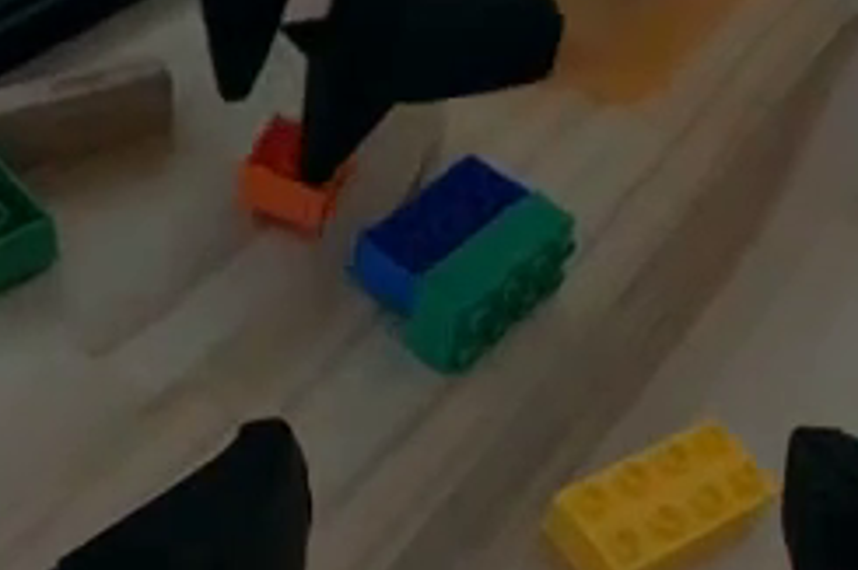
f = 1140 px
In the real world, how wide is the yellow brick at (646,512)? 3.4cm.
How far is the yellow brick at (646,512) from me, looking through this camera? 32.9cm.
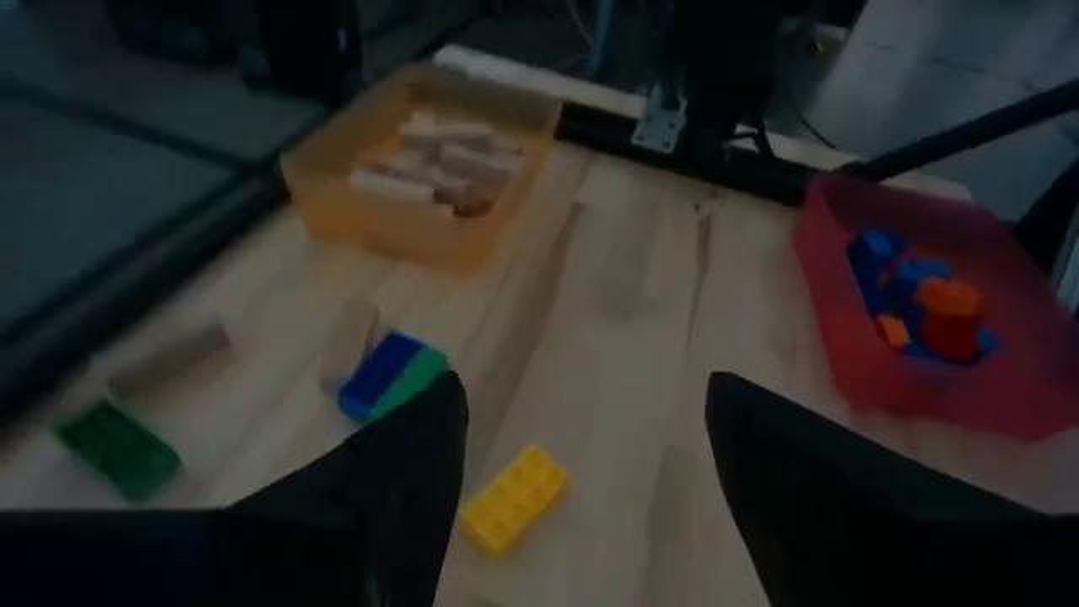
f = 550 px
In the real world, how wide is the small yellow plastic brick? 3.4cm.
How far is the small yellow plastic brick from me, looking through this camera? 31.1cm.
